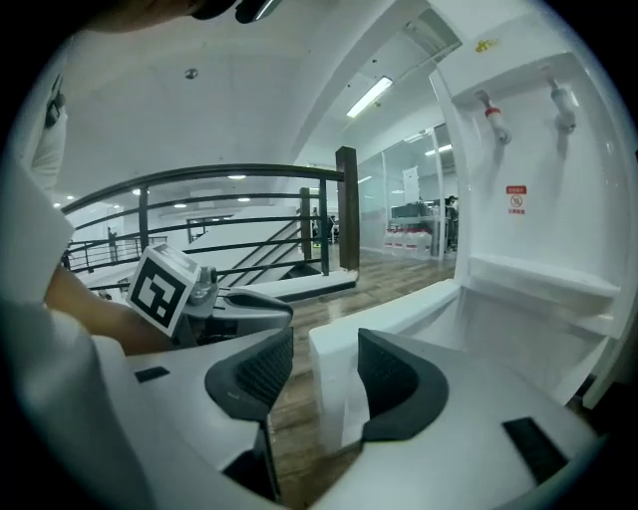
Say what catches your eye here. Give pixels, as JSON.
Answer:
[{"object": "white water dispenser", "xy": [538, 180]}]

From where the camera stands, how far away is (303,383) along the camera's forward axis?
0.424 m

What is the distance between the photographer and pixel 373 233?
3801mm

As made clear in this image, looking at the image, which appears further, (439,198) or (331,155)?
(331,155)

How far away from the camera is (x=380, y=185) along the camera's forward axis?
3322mm

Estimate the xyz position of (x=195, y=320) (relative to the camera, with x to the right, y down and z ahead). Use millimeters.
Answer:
(-132, 66, 122)

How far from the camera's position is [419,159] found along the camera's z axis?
2.316 m

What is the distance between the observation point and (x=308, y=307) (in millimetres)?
995

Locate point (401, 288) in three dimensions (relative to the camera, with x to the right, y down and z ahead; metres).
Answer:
(0.688, 0.278, 1.220)

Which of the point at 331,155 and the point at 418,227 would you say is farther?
the point at 331,155

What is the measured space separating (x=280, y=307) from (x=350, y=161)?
1447 millimetres

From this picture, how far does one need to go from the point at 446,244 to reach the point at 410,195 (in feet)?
3.896

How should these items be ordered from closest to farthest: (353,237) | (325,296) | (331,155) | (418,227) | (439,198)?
(325,296)
(353,237)
(439,198)
(418,227)
(331,155)

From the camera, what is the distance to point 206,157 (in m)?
3.745

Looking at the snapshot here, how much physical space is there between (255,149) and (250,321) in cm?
575.5

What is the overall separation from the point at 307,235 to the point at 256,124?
3492 mm

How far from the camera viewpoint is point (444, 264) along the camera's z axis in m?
1.914

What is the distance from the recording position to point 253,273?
2.444m
